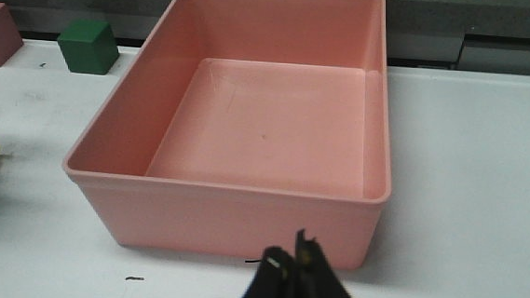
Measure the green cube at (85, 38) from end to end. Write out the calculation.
True size ≈ 7.3 cm
Endpoints: (79, 19), (97, 74)
Size in the image = √((97 - 79)² + (74 - 19)²) = 58 px
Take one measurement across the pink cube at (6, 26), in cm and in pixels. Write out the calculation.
True size ≈ 6.9 cm
Endpoints: (6, 6), (6, 60)
Size in the image = 60 - 6 = 54 px
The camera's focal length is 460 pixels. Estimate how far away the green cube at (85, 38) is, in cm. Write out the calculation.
Distance = focal length · true size / size in the image = 460 · 7.3 / 58 = 57.9 cm
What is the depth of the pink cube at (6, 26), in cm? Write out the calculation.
Distance = focal length · true size / size in the image = 460 · 6.9 / 54 = 58.8 cm
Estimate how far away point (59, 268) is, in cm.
39.1
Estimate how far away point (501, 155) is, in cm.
48.5
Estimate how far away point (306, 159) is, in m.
0.478
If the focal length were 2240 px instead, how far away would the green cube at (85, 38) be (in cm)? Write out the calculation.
Distance = focal length · true size / size in the image = 2240 · 7.3 / 58 = 281.9 cm
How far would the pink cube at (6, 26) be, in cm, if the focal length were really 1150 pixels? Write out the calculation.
Distance = focal length · true size / size in the image = 1150 · 6.9 / 54 = 146.9 cm
